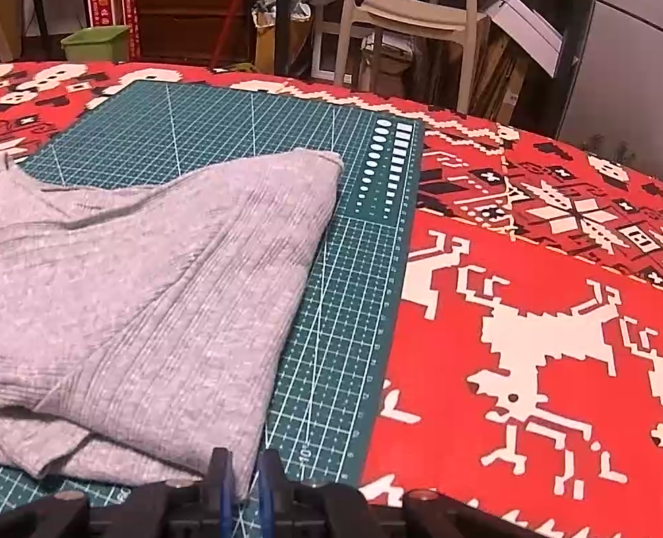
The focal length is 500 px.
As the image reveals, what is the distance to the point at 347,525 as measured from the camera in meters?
0.075

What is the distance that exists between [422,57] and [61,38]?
173.3 centimetres

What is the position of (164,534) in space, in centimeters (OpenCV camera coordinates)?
(-2.7, 4.5, 7.2)

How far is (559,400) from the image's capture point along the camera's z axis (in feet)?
0.750

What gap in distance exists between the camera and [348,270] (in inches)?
10.97

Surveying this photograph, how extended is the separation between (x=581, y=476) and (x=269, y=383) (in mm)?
151

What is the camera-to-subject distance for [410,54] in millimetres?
1612

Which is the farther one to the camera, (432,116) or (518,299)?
(432,116)

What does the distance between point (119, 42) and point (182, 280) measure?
1795mm

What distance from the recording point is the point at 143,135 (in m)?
0.383

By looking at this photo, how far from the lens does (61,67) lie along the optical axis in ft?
1.729

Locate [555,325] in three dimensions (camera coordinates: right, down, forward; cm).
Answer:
(13.1, 2.8, 27.0)

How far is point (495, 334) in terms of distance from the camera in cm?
25.8

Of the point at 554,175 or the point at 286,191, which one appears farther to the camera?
the point at 554,175

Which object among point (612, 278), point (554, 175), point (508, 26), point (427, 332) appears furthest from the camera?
point (508, 26)

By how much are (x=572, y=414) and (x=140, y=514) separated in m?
0.218

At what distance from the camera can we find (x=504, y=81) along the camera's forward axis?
5.097 ft
